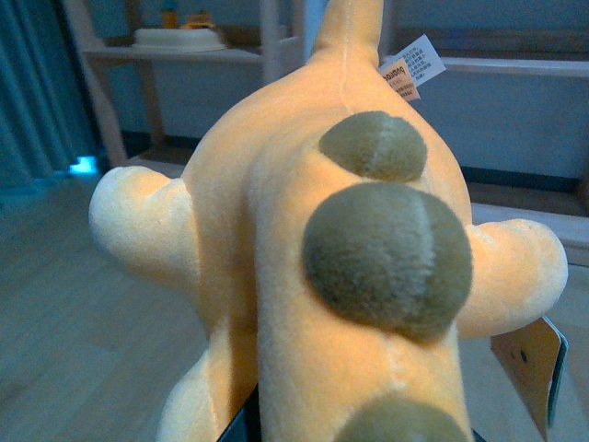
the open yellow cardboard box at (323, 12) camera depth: Not in view.
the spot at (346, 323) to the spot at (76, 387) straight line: 79.4 centimeters.
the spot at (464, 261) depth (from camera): 6.3 centimeters.
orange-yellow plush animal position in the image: (304, 239)
